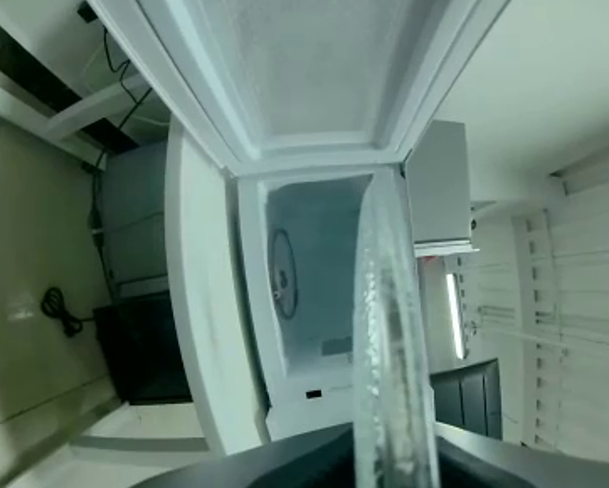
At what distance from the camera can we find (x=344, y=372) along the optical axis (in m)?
0.340

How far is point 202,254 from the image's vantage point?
297mm

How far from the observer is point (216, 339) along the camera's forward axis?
11.19 inches

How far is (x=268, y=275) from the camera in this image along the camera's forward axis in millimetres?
372

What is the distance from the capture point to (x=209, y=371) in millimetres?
251

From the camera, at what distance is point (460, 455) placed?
50 millimetres

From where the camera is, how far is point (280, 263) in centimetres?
52.0

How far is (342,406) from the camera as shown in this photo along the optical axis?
0.314m

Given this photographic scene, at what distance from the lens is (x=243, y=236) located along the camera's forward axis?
37.4cm
